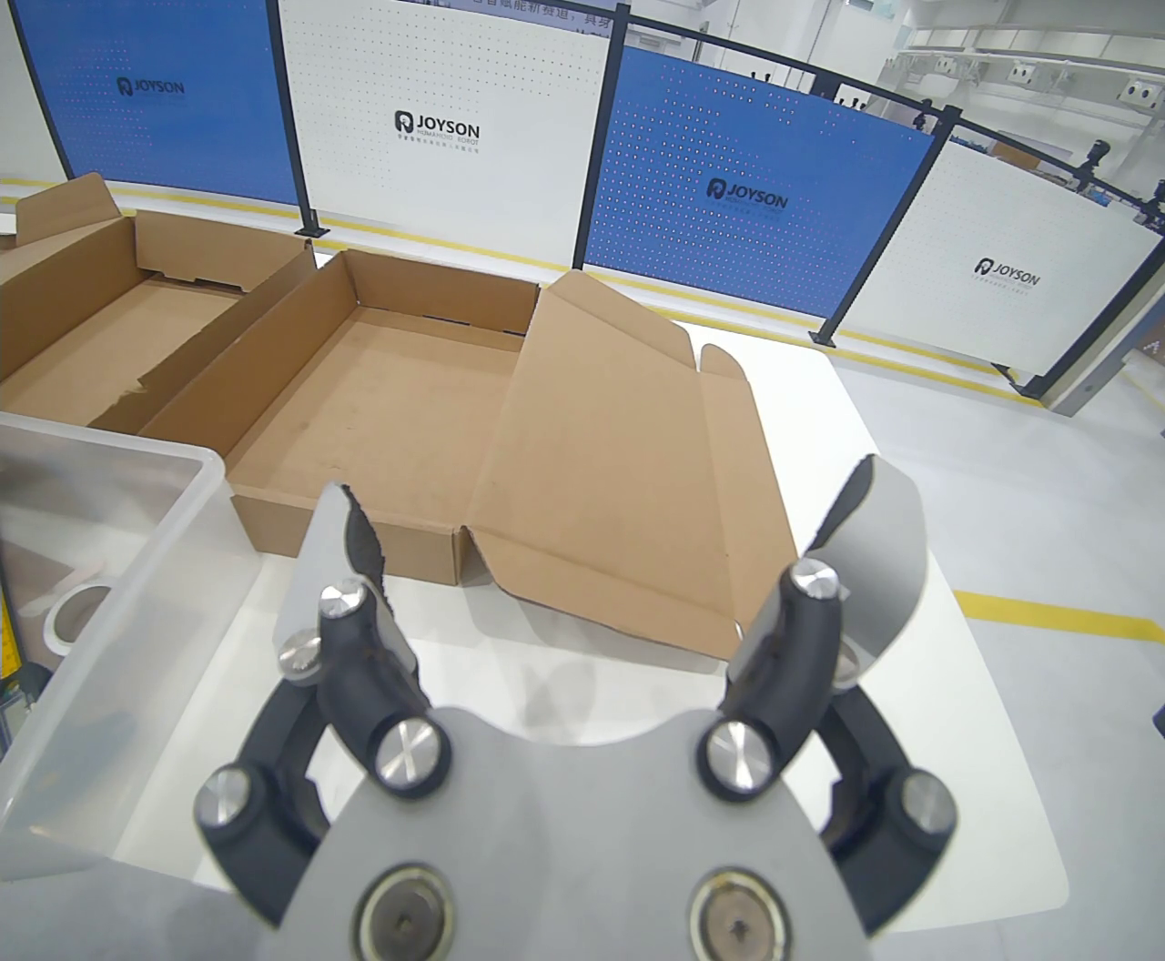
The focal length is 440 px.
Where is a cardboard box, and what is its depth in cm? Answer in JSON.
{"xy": [608, 479], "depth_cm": 33.4}
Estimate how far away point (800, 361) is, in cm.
59.1
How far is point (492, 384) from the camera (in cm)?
44.1
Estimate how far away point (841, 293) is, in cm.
228.7
